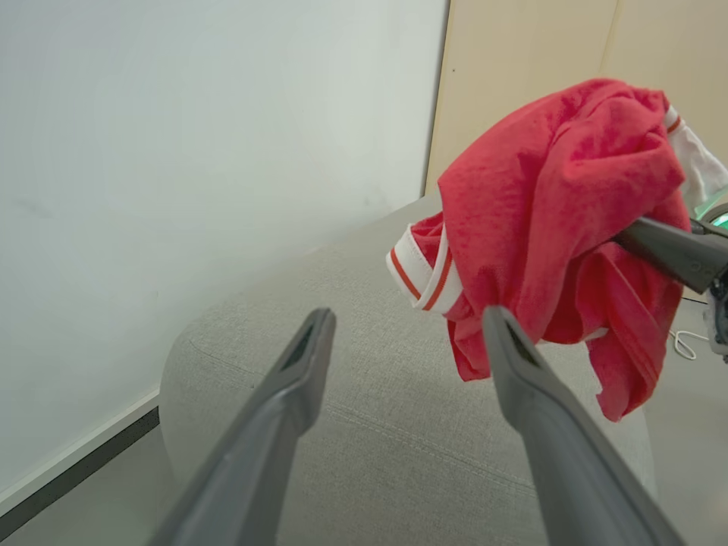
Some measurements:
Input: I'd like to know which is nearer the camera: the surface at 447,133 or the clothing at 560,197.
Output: The clothing at 560,197.
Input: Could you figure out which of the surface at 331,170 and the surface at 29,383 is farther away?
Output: It's the surface at 331,170.
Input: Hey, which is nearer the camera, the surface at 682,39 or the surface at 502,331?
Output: The surface at 502,331, by the look of it.
